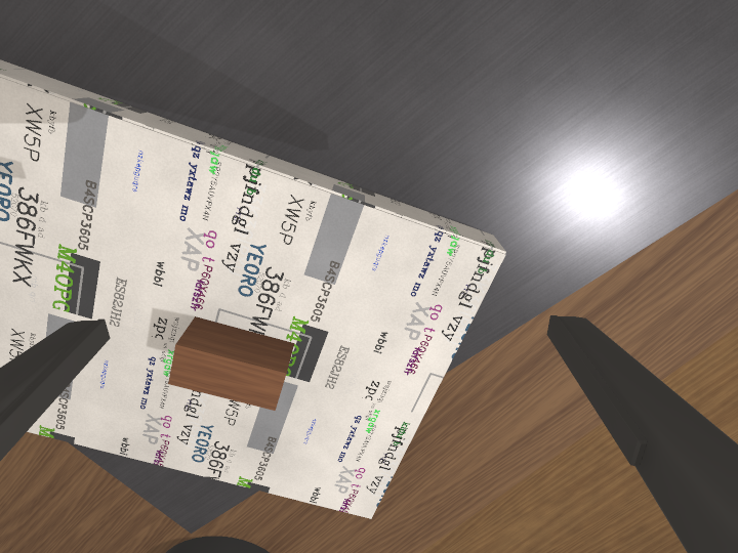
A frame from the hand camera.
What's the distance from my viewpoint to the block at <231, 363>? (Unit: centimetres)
19.5 centimetres
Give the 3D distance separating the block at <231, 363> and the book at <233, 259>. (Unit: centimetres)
4.3 centimetres
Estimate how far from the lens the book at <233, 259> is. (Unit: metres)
0.202 metres
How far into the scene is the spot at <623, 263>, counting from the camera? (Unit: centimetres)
22.9 centimetres
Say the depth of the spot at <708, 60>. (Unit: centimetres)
19.3 centimetres
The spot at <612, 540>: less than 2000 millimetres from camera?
yes
